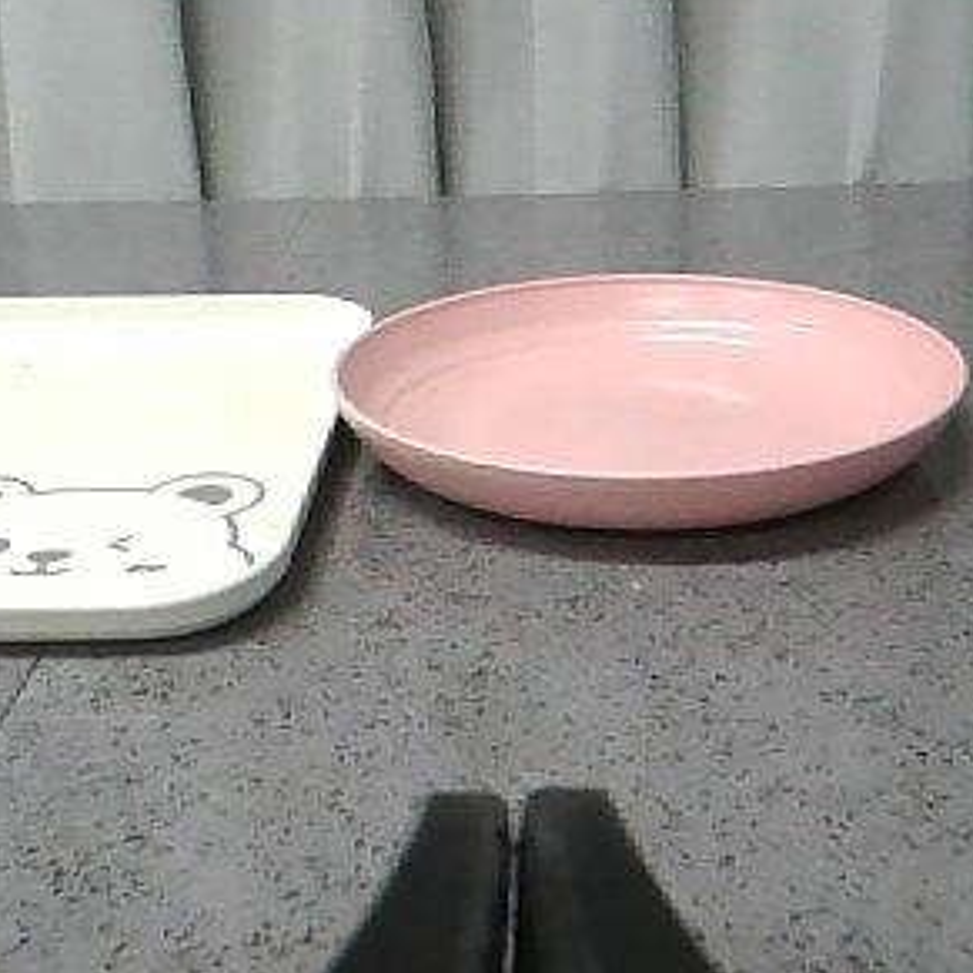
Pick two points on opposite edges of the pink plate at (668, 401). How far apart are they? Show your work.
Physical size ≈ 18.8 cm
Opposite edges: (339, 401), (957, 401)
Apparent size = 957 - 339 = 618 px
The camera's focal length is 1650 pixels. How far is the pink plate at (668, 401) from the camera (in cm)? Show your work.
Depth = focal length · physical size / apparent size = 1650 · 18.8 / 618 = 50.2 cm
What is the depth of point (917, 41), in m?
0.846
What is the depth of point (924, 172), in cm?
87.3
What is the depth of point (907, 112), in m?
0.860
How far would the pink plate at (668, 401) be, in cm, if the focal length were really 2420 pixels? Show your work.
Depth = focal length · physical size / apparent size = 2420 · 18.8 / 618 = 73.6 cm
